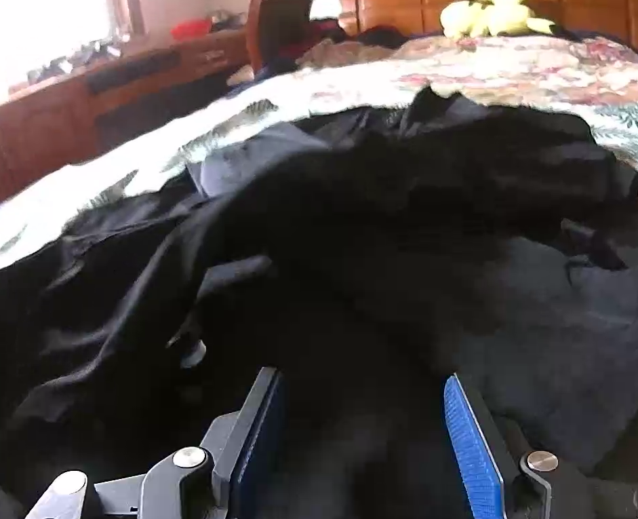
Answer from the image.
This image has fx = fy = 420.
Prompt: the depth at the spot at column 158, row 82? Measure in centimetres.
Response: Its depth is about 150.3 cm.

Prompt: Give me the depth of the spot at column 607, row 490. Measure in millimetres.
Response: 60 mm or so.

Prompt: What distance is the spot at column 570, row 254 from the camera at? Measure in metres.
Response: Approximately 0.176 m.

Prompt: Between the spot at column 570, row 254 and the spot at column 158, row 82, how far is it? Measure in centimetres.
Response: ~169.9 cm

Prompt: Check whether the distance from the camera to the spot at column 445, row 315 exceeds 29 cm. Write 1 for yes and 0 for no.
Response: 0

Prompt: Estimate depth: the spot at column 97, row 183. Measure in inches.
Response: The spot at column 97, row 183 sits about 21.5 in away.

